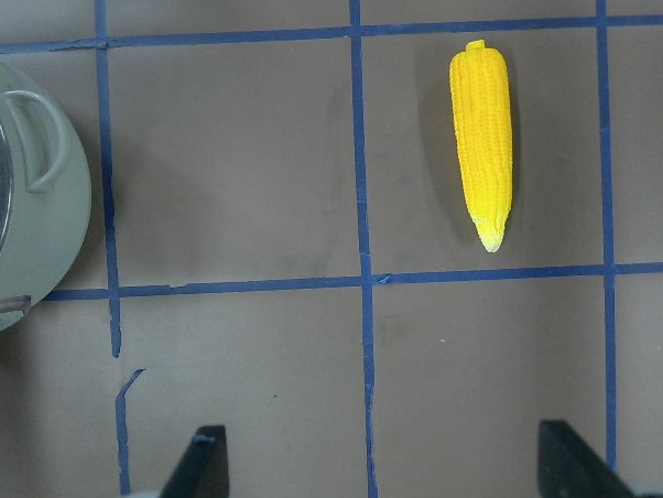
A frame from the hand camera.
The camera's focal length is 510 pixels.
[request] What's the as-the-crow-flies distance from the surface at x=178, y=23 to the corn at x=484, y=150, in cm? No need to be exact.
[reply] Approximately 31 cm.
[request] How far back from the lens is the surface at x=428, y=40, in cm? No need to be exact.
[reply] Approximately 48 cm.
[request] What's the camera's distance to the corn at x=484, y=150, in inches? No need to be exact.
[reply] Approximately 18 in.
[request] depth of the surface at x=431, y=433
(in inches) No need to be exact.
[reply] Approximately 20 in.
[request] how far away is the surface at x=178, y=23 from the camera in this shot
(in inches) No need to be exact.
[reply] Approximately 19 in.
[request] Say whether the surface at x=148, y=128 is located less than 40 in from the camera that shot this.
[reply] Yep.
